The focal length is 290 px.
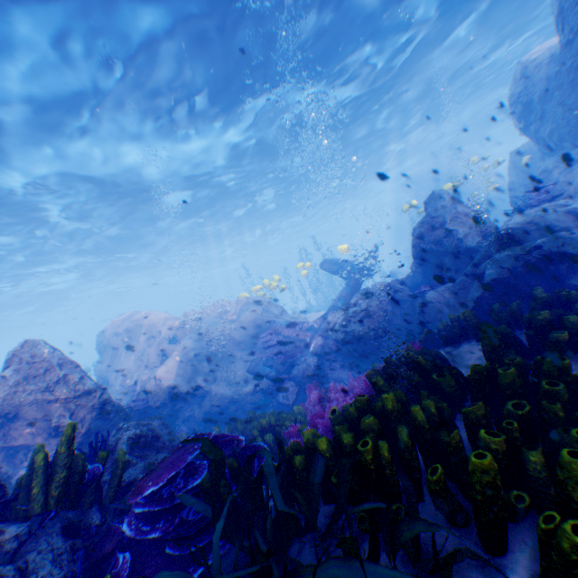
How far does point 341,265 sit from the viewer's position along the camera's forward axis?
618 inches

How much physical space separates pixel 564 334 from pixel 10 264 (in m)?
30.4

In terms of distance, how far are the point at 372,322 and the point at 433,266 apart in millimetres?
3749

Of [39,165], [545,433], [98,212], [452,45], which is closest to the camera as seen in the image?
[545,433]

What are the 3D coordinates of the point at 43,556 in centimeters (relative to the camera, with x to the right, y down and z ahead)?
(-205, 224, 242)

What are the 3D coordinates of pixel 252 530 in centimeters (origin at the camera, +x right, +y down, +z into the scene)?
(-33, 216, 259)

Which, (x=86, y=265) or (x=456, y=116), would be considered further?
(x=86, y=265)

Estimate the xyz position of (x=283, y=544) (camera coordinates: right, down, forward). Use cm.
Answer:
(-4, 178, 202)

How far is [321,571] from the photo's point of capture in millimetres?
1615

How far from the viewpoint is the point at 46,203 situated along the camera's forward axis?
1593 centimetres

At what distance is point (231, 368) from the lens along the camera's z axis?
1201 centimetres

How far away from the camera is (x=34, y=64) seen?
8.79 metres

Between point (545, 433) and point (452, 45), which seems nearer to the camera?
point (545, 433)

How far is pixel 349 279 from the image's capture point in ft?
44.9

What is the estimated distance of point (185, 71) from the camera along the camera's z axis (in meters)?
11.0

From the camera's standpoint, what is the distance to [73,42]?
8594 mm

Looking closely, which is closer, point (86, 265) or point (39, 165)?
point (39, 165)

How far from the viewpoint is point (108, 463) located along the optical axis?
4.14 m

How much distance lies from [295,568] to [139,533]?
1.79 metres

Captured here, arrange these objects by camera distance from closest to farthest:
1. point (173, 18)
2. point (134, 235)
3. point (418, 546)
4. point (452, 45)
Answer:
1. point (418, 546)
2. point (173, 18)
3. point (452, 45)
4. point (134, 235)

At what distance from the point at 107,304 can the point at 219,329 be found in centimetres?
5037

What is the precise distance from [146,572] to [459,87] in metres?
27.9

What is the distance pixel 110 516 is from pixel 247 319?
10.9 meters
